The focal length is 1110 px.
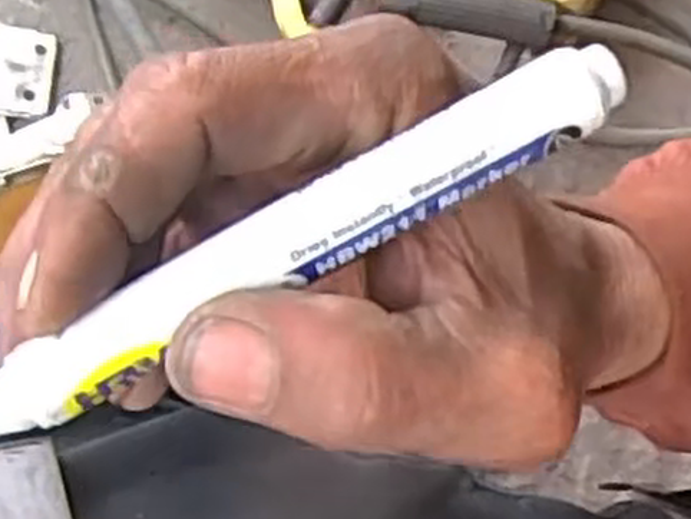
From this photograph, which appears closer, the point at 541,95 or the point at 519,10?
the point at 541,95

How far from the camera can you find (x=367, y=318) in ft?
0.576

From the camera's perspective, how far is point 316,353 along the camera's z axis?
0.171 m

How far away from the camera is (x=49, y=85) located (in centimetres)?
70.2

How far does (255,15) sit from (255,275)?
0.623 m

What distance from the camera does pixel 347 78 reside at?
191mm

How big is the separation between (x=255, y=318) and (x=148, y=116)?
1.45 inches

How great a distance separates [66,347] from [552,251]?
94 millimetres

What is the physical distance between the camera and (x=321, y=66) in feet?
0.624

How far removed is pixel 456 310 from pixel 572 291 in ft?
0.116

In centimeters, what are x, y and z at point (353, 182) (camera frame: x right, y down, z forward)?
(0.1, -1.3, 18.5)

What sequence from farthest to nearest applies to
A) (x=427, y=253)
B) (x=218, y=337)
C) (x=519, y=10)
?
(x=519, y=10) > (x=427, y=253) > (x=218, y=337)

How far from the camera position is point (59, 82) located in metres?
0.713

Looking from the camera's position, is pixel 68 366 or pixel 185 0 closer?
pixel 68 366

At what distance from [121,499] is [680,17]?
780mm

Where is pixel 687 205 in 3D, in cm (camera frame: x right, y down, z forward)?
(8.2, -1.3, 27.0)

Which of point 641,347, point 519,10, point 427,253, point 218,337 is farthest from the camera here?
point 519,10

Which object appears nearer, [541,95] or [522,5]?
[541,95]

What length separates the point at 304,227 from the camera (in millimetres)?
182

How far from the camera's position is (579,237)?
23.3cm

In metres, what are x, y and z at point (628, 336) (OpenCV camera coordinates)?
(0.061, 0.017, 0.242)

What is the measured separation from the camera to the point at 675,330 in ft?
0.819
